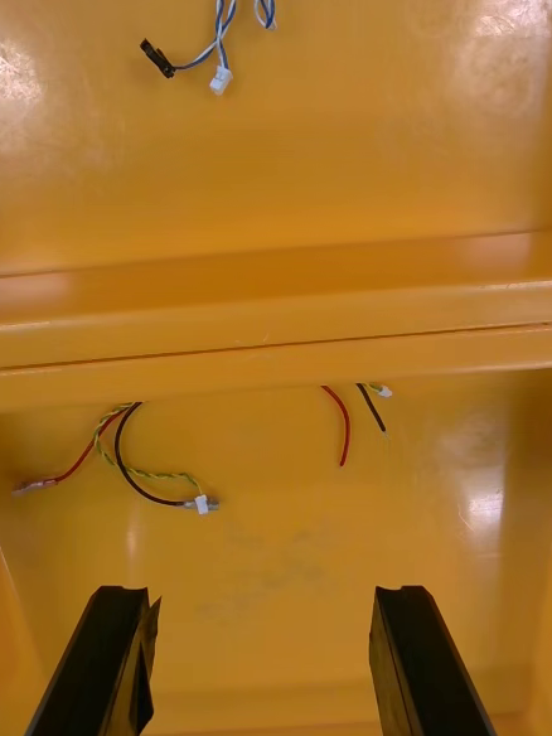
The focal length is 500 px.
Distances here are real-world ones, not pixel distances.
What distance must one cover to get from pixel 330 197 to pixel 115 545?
20.7 centimetres

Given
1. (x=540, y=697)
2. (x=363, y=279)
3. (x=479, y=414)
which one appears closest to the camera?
(x=363, y=279)

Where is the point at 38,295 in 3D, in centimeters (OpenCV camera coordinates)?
(-8.8, -2.7, 18.1)

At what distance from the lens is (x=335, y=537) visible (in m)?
0.269

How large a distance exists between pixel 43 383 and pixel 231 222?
0.098 m

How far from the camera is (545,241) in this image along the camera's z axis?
199mm

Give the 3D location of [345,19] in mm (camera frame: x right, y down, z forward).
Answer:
(26, -128, 180)

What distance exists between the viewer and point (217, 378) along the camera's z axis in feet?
0.534

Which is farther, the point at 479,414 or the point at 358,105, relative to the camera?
the point at 479,414

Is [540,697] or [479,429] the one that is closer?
[479,429]

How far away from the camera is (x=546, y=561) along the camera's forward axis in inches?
11.09

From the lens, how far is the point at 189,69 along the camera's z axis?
0.603ft

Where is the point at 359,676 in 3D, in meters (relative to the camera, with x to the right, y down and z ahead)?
(0.052, 0.191, 0.309)

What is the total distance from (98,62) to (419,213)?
0.138 metres

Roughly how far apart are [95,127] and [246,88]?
61 mm

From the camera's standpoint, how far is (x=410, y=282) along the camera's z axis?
0.523 feet

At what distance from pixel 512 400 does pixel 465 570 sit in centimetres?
10.6

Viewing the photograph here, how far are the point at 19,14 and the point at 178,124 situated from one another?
0.067m

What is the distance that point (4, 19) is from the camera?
0.575ft

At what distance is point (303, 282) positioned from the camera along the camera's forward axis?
0.552 ft

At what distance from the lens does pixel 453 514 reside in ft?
0.873

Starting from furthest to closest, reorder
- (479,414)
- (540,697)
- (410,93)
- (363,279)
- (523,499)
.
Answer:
(540,697) → (523,499) → (479,414) → (410,93) → (363,279)
